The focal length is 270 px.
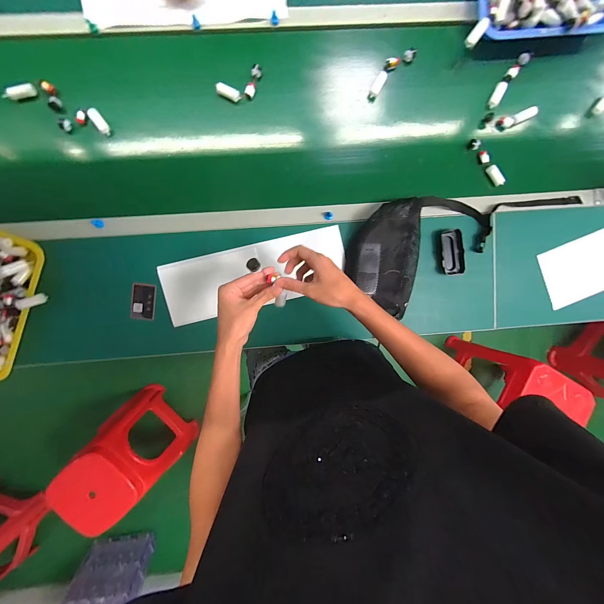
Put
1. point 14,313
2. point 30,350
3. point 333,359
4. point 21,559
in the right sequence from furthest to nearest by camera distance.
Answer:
point 21,559
point 30,350
point 14,313
point 333,359

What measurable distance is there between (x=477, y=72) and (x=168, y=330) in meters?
1.147

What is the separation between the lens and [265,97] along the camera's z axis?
0.653 m

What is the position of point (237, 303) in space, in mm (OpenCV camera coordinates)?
(-101, 2, 428)

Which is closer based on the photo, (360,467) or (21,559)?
(360,467)

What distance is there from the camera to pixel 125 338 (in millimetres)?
885

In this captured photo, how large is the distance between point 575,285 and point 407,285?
118.7 centimetres

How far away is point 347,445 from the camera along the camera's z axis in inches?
11.63

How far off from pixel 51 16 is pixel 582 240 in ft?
6.120

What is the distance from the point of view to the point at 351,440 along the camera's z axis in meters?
0.302

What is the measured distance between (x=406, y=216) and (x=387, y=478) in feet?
1.730

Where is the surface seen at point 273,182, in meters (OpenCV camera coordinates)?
(-0.079, -0.331, 0.762)

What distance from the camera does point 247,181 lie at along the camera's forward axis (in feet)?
2.438

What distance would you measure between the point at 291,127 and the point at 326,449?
0.710m

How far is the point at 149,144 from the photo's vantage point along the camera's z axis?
25.32 inches

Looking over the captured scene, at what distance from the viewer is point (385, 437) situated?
0.970 ft

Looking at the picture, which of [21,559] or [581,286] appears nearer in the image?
[581,286]

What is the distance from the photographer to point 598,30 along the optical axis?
0.663m

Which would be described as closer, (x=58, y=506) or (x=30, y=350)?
(x=30, y=350)

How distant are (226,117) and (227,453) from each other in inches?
28.21

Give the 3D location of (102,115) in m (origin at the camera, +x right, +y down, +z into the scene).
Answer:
(-0.460, -0.430, 0.631)

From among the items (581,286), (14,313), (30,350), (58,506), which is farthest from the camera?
(581,286)

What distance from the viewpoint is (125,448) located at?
3.642ft
